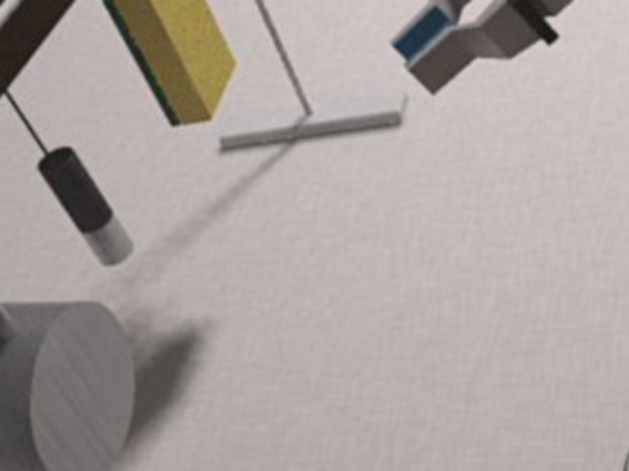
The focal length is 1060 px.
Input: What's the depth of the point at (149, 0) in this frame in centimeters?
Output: About 59.4 centimetres
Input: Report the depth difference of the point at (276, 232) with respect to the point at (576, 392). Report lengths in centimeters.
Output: About 19.9 centimetres
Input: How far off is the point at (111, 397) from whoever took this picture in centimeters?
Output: About 50.0 centimetres
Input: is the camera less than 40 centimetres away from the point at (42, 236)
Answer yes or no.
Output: No
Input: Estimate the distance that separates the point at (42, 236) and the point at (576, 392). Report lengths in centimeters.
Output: About 48.7 centimetres
